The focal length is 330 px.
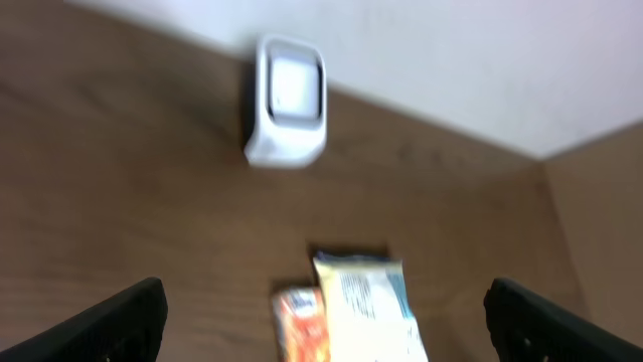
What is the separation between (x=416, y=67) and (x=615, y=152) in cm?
62.7

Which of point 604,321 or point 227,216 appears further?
point 604,321

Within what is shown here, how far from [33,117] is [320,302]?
1.081 feet

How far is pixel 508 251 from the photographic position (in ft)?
2.14

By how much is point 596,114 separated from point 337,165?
586mm

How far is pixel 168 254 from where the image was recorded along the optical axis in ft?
1.04

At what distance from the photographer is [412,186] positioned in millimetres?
552

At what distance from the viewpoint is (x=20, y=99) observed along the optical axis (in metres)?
0.29

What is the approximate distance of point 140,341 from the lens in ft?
0.28

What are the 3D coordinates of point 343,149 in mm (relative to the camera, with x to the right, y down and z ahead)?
(33, -48, 493)

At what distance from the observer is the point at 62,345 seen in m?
0.06

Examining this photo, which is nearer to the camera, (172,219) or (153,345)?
(153,345)

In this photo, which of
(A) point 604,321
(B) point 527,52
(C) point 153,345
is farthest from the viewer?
(A) point 604,321

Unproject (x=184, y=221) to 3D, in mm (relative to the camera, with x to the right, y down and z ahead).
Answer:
(-141, 42, 337)

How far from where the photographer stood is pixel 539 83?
0.54 m

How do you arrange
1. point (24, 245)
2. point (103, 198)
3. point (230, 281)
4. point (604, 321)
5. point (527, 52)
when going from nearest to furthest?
point (24, 245), point (103, 198), point (230, 281), point (527, 52), point (604, 321)

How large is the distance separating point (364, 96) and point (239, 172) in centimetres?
25.7

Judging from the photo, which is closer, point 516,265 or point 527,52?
point 527,52

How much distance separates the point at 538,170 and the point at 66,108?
1.00 m

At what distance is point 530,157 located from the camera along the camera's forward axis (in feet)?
2.83

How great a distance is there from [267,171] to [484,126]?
49.6 cm

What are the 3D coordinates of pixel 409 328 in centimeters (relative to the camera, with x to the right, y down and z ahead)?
(9.9, 16.7, 36.8)

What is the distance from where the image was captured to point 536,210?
781 mm
